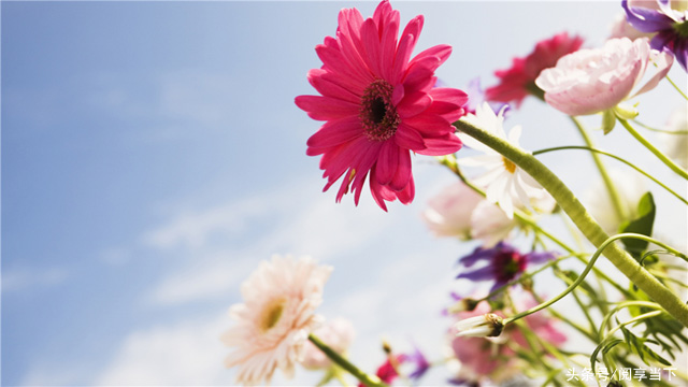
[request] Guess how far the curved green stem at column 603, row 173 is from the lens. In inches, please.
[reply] about 19.7 in
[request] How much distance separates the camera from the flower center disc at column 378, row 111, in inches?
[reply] about 13.8 in
